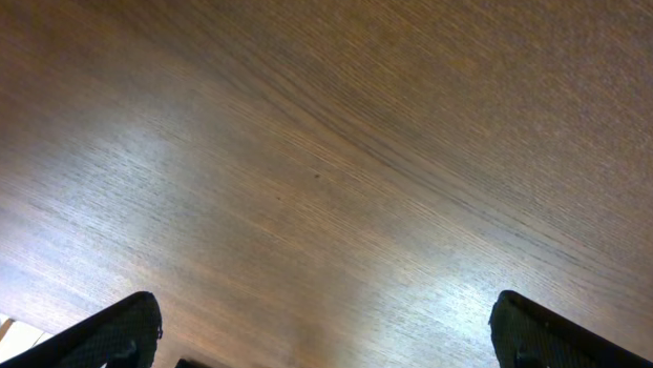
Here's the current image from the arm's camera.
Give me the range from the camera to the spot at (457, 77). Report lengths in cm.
Around 22.9 cm.
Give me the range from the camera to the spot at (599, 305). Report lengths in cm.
Around 29.3 cm.
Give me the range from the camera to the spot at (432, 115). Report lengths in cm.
Around 24.1 cm.
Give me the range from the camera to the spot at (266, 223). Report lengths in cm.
Around 29.7 cm.
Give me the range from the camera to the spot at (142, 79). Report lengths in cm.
Around 25.6 cm.
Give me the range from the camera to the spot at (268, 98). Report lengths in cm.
Around 25.1 cm.
